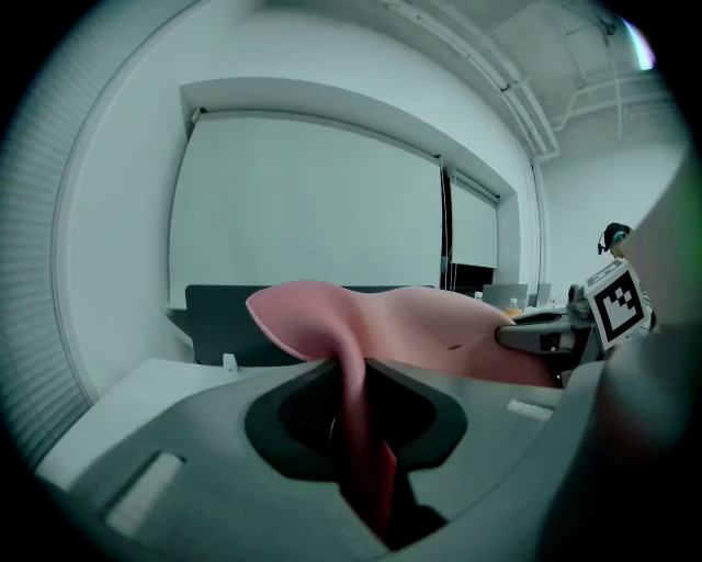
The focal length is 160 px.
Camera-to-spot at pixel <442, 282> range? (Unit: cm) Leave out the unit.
92.4
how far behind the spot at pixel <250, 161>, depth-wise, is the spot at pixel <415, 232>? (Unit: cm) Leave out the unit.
26.6
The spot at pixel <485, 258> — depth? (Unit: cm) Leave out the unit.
109.7
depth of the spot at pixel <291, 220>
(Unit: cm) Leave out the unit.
57.9
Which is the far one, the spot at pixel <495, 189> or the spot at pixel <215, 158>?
spot at pixel <495, 189>
